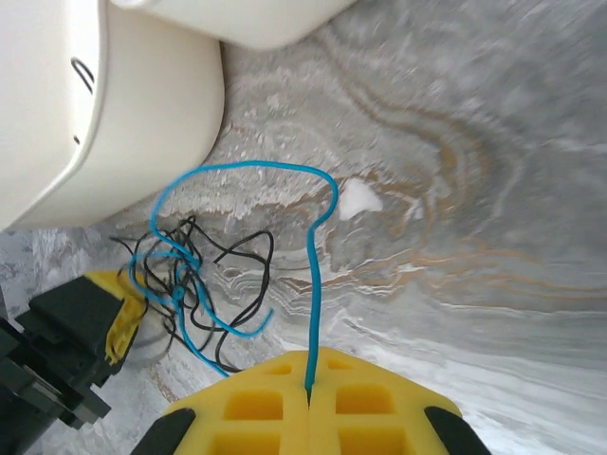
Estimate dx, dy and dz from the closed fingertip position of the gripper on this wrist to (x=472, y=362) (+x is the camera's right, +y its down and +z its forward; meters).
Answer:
(0.058, 0.012, 0.035)

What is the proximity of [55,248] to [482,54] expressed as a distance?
48.5cm

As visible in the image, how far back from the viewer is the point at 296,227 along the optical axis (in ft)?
0.604

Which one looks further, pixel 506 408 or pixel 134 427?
pixel 134 427

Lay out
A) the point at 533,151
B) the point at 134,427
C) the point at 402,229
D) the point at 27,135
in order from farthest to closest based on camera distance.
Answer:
the point at 27,135, the point at 134,427, the point at 402,229, the point at 533,151

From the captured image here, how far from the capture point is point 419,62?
0.142 m

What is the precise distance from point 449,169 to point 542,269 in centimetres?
4.6

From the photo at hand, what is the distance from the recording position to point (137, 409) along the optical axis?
0.296m

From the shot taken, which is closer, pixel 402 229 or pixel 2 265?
pixel 402 229

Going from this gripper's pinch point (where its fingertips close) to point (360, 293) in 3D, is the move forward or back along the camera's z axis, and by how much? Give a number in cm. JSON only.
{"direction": "forward", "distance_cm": 6.6}

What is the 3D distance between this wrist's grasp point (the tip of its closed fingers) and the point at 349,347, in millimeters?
74

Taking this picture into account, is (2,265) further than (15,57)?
Yes

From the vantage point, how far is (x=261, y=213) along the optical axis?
20.1 cm

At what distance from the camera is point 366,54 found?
0.158 meters

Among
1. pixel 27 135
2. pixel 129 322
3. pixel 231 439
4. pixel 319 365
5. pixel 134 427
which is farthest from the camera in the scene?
pixel 27 135

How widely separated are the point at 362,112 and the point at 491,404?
12.2 centimetres

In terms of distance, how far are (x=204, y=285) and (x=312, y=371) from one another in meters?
0.172

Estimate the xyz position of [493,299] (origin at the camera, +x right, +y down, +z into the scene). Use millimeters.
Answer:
(64, 24, 125)

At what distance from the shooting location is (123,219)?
315mm

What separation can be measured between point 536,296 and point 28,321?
0.273m

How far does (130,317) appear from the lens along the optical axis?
25.9cm

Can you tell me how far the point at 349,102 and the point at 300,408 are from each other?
0.134m

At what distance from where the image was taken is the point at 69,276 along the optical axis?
0.404 m

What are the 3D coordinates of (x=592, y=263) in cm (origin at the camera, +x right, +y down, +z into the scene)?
(8.4, 1.0, 10.7)

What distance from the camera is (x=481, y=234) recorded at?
12.7 cm

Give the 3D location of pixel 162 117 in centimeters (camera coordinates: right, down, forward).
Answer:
(-7.1, -5.5, 18.4)

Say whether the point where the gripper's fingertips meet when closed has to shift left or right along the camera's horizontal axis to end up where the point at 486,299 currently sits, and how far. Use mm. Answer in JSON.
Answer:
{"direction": "right", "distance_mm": 61}
